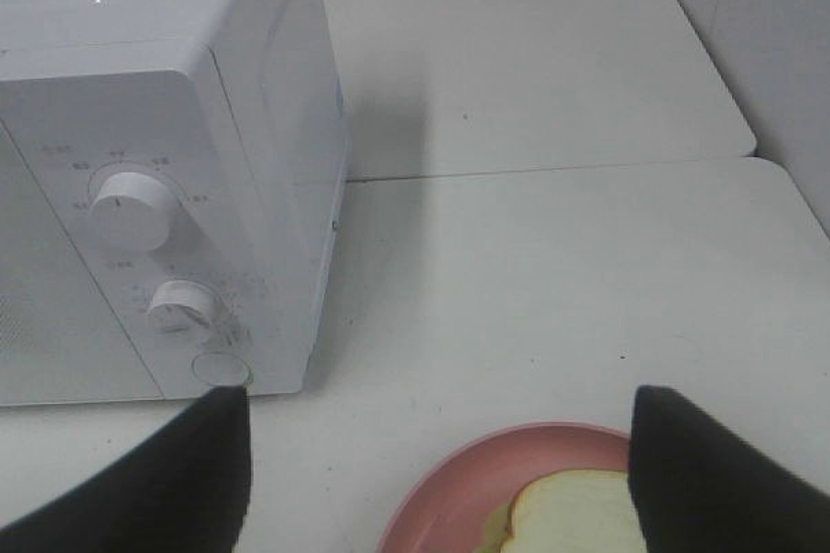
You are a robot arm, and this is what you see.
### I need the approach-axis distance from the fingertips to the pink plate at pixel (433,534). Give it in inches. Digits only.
8.0

